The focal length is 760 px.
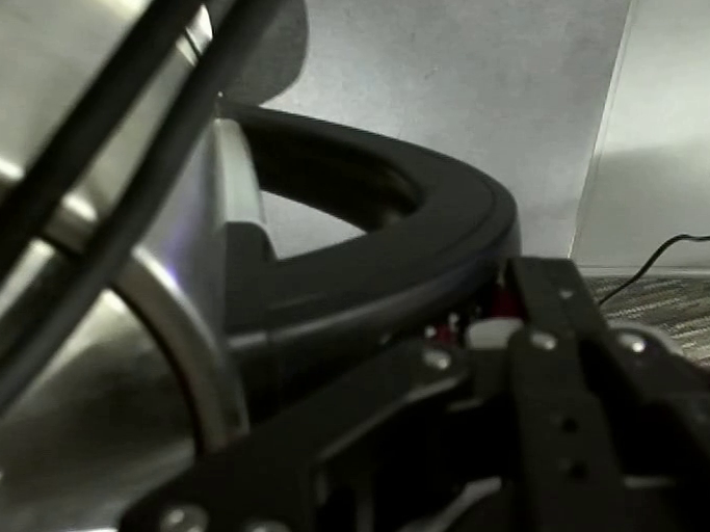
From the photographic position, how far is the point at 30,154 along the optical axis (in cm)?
11.1

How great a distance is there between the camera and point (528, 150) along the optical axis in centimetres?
39.1

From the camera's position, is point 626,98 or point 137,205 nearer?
point 137,205

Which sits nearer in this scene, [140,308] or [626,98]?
[140,308]

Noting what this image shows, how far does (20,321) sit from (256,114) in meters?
0.20

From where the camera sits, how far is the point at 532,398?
104 mm

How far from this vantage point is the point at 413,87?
36.2cm

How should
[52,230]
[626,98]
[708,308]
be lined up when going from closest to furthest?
[52,230] < [626,98] < [708,308]

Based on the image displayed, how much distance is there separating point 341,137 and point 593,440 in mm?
191

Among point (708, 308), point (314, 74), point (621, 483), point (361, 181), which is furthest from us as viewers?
point (708, 308)

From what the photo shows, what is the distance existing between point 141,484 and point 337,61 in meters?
0.26

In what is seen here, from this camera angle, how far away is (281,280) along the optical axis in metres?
0.15

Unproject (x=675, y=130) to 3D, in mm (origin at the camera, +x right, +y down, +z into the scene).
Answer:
(647, -274, 1488)

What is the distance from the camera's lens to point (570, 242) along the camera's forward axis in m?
0.42

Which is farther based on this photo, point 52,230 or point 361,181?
point 361,181

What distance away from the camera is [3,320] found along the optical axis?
0.11m

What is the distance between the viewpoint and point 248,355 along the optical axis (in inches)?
4.99

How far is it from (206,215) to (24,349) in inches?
1.86

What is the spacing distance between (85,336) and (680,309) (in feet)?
5.72

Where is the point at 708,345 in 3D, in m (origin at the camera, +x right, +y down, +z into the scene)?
(0.823, 0.185, 1.730)

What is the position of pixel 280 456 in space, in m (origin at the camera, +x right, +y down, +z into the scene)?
(-0.009, 0.024, 0.100)

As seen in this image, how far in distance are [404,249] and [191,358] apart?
0.06 meters

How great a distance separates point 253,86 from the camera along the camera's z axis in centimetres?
34.4
